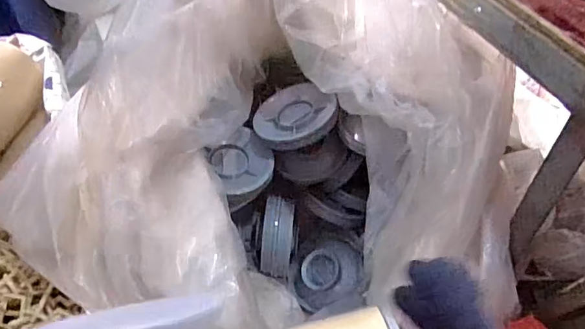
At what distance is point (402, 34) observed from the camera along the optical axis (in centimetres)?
57.8

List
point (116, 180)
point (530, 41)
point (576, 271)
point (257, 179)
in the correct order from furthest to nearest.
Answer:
point (576, 271), point (257, 179), point (116, 180), point (530, 41)

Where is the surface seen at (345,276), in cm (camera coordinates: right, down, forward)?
(8.8, 18.8, 79.8)

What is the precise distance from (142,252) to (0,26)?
0.748m

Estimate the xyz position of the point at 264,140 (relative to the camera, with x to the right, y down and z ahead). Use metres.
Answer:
(-0.045, -0.038, 0.766)

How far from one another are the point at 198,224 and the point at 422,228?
284mm

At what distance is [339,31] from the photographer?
667 millimetres

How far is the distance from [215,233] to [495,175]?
36.7 cm

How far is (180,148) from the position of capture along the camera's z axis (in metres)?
0.672

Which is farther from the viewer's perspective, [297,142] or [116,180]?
[297,142]

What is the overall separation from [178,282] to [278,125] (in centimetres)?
30.9

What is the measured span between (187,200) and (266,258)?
0.688ft

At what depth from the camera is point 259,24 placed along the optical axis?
749mm

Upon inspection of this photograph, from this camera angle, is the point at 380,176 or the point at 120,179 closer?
the point at 120,179

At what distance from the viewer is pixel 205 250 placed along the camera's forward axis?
608mm

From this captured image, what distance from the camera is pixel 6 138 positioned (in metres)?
0.773

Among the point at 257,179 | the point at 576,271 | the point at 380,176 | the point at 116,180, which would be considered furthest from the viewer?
the point at 576,271

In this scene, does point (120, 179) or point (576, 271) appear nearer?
point (120, 179)

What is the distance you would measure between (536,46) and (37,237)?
603mm

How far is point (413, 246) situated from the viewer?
1.900 feet

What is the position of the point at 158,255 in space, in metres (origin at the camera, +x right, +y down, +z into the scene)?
(-0.161, 0.109, 0.573)

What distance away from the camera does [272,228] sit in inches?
31.12

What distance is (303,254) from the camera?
861 mm
